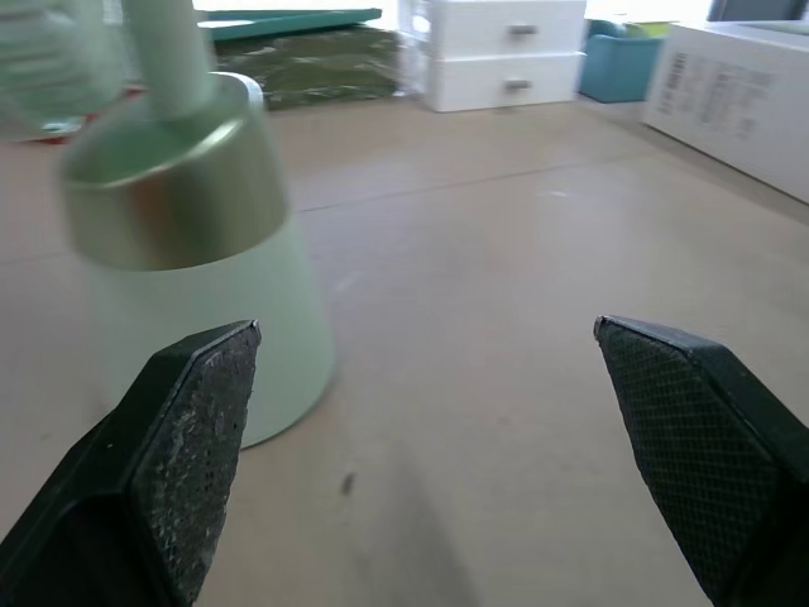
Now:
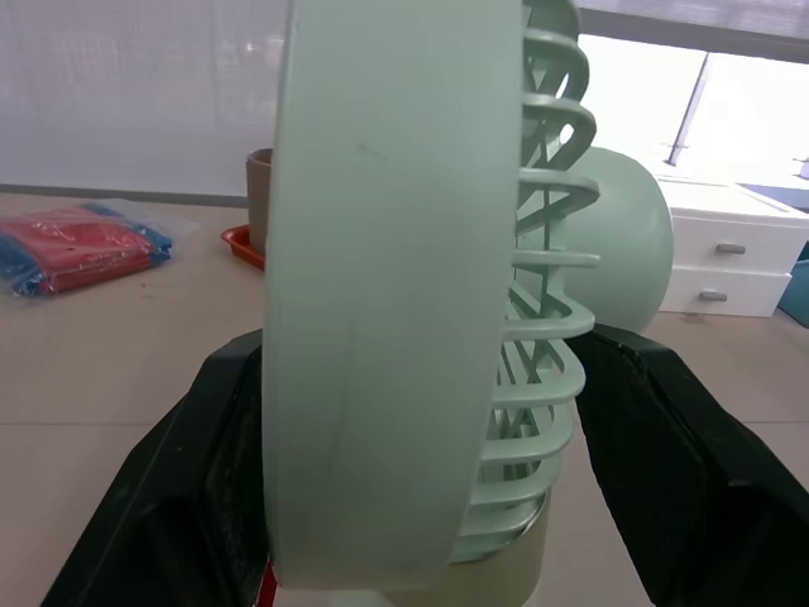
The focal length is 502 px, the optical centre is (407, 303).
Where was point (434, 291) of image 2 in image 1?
out of view
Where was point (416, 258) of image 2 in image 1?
out of view
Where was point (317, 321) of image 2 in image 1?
out of view
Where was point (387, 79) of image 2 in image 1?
out of view
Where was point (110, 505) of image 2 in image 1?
on the gripper
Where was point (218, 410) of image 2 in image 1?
on the gripper
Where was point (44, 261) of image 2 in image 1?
out of view
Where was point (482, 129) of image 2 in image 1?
out of view
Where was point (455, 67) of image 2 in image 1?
out of view
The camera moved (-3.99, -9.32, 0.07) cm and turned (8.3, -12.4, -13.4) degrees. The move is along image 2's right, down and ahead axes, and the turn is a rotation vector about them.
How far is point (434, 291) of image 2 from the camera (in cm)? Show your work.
Match in image 1: out of view, so can't triangulate
Depth ≈ 5.4 cm
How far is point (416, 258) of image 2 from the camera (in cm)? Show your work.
Match in image 1: out of view, so can't triangulate
Depth ≈ 5.3 cm
